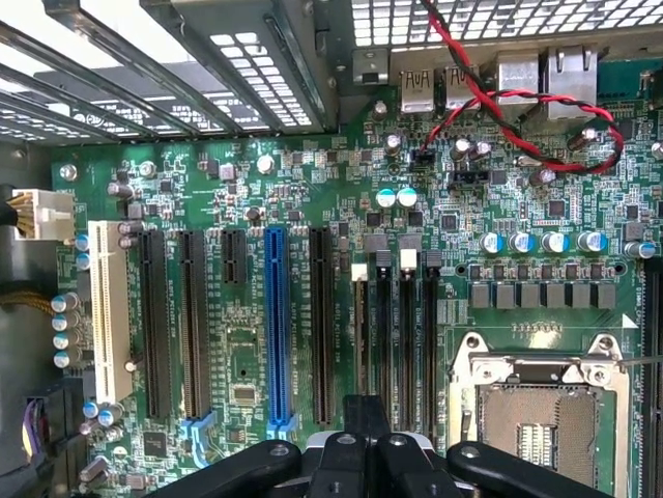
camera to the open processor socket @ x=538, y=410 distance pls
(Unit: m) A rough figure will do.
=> 0.18
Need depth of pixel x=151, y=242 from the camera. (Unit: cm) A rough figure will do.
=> 19
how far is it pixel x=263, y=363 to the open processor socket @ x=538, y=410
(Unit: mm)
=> 127
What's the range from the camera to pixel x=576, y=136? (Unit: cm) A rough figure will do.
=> 17
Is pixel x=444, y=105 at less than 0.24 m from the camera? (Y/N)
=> Y
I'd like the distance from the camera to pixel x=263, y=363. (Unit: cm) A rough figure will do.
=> 20
